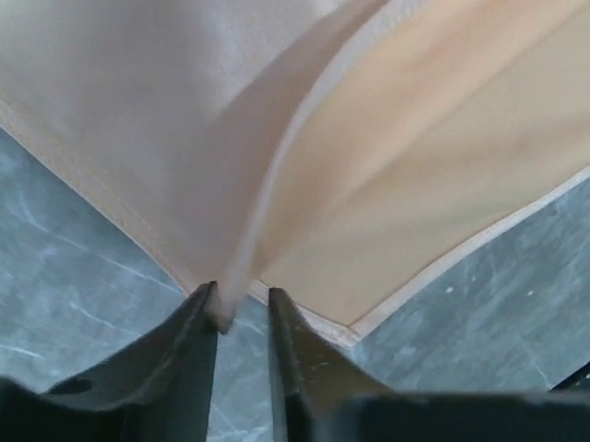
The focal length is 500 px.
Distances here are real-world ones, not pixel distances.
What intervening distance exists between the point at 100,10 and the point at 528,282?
0.197 m

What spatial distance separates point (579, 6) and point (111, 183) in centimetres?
15.4

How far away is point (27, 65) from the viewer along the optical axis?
0.121m

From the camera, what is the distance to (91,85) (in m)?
0.128

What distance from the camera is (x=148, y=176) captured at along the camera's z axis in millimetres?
145

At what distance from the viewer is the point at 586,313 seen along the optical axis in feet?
0.807

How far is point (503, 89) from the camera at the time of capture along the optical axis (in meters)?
0.168

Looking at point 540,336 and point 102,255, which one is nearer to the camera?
point 102,255

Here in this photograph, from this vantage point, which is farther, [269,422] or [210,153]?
[269,422]

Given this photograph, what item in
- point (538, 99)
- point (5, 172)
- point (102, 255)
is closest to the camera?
point (5, 172)

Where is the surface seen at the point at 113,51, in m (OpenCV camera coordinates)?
(-0.047, -0.044, 0.126)

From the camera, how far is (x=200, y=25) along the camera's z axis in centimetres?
12.9

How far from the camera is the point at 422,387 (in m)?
0.237

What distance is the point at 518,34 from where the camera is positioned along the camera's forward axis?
16.0 centimetres

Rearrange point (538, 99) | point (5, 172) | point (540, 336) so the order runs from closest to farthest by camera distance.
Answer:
point (5, 172) < point (538, 99) < point (540, 336)

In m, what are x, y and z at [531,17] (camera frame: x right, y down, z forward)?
(0.072, -0.062, 0.158)

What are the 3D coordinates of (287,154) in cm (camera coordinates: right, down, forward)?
(-0.3, -2.1, 15.6)

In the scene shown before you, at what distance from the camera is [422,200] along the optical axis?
181 millimetres

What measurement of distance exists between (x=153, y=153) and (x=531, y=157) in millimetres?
134

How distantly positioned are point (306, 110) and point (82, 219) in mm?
75

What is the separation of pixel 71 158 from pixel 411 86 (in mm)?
105

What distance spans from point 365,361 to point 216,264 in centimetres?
8.9

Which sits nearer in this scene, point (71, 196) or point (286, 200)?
point (71, 196)
